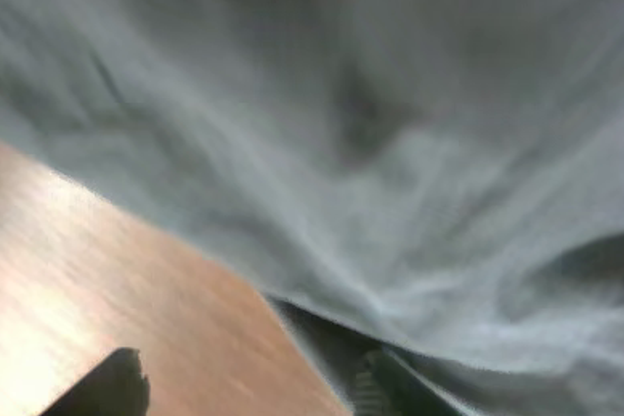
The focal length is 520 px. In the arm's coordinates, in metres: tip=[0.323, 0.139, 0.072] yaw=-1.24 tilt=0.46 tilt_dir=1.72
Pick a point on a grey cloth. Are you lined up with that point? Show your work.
Grey cloth: at (384, 106)
Spot straight below the gripper: (351, 232)
Gap right in the image ≈ 0.005 m
Gap up in the image ≈ 0.037 m
Image right, in the arm's axes = (cos(yaw), sin(yaw)) = (cos(-1.24), sin(-1.24)) = (0.325, -0.946)
Image up, in the arm's axes = (-sin(yaw), cos(yaw)) = (0.946, 0.325)
Move = gap right × image right + gap up × image up = 0.005 × (0.325, -0.946) + 0.037 × (0.946, 0.325) = (0.037, 0.007) m
New position = tip + move = (0.323, 0.139) + (0.037, 0.007) = (0.360, 0.146) m
Length of the move = √(0.037² + 0.007²) = 0.038 m
Lined up (within 0.02 m)? 0.038 ≥ 0.02, so no
